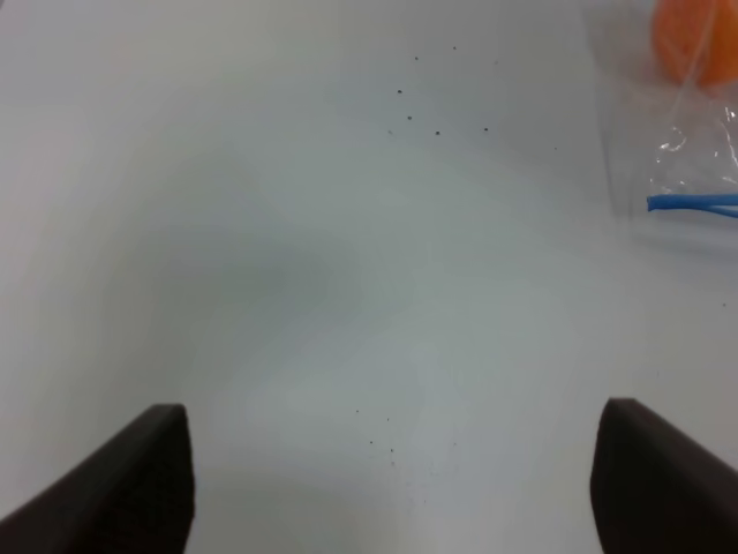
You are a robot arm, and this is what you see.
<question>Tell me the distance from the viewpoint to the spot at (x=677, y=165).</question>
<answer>That's 47.5 cm.</answer>
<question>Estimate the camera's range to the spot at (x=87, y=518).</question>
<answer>The depth is 8.5 cm.</answer>
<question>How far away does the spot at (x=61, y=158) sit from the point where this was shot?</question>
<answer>That's 44.4 cm.</answer>
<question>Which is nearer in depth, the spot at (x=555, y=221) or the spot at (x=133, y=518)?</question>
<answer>The nearer one is the spot at (x=133, y=518).</answer>
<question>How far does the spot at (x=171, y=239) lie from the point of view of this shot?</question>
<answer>42.3 cm or so.</answer>
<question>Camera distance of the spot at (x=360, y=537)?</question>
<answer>Roughly 35.6 cm.</answer>
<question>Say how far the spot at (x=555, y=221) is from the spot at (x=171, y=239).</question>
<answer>Somewhere around 24.0 cm.</answer>
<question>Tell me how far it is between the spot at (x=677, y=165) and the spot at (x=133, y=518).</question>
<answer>Somewhere around 45.9 cm.</answer>
